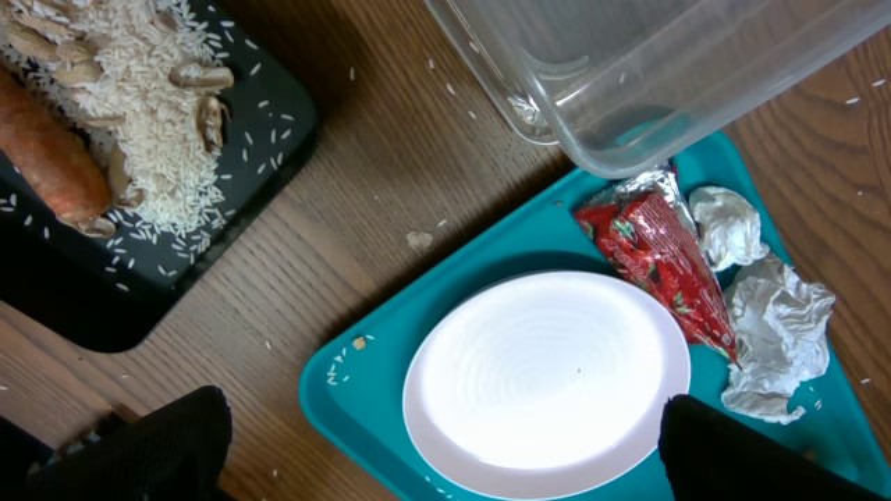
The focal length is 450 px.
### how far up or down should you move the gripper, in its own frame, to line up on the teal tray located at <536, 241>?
4.1 cm down.

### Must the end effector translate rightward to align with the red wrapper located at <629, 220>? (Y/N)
Y.

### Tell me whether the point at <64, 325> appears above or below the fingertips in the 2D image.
Above.

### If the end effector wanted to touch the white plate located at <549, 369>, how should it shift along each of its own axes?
6.8 cm right, 13.1 cm down, 16.6 cm forward.

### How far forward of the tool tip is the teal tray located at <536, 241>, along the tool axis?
17.4 cm.

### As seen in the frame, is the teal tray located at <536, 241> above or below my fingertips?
Above.

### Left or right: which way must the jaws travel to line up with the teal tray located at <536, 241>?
Right.

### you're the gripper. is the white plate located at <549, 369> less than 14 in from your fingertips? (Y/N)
Y.

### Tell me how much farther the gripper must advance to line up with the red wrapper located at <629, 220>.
15.3 cm.

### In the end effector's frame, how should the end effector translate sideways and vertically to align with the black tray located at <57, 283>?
21.7 cm left, 5.4 cm down.

